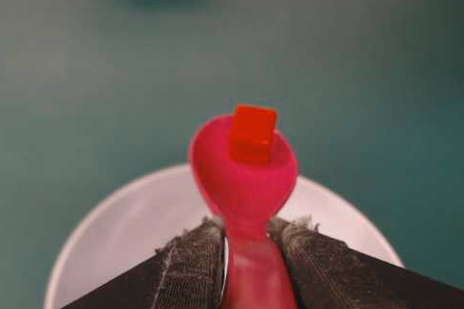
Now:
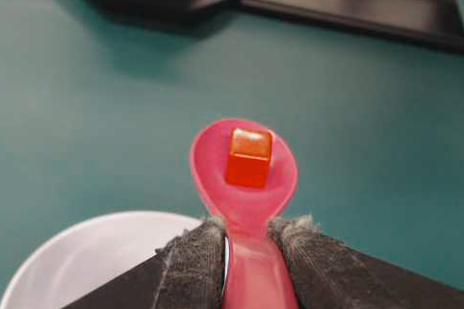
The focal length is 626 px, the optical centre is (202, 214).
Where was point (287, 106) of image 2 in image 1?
[335, 12]
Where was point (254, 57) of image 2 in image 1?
out of view
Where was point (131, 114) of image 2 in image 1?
[162, 52]
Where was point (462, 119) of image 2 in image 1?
out of view
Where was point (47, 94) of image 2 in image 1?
[68, 47]
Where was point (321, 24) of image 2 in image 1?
out of view
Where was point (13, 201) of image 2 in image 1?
[50, 172]
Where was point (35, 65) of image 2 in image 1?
[49, 18]
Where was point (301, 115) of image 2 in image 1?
[353, 20]
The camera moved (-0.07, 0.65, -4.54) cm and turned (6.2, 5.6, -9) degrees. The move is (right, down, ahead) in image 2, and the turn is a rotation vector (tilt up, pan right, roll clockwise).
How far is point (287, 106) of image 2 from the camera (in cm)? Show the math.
Match in image 1: (335, 12)
Lens distortion: small
Corrected for the turn = (335, 12) rotated by (-6.2, -5.6, 9) degrees = (293, 104)
Disparity in x = 293 - 287 = 6 px, too small to triangulate
Estimated depth ≈ 54.4 cm
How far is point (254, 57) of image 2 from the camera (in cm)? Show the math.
Match in image 1: out of view, so can't triangulate
Estimated depth ≈ 58.2 cm
